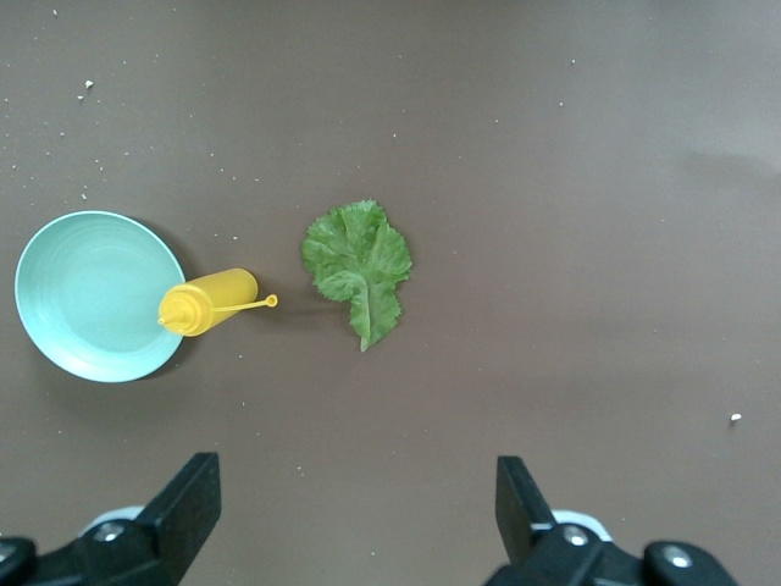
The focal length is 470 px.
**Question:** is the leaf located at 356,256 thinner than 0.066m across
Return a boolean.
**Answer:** false

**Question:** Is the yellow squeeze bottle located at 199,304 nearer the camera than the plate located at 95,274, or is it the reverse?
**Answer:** the yellow squeeze bottle

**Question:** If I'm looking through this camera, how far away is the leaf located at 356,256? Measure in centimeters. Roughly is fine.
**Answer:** approx. 54cm

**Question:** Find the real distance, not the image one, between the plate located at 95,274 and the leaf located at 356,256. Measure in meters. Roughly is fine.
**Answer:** approx. 0.31m

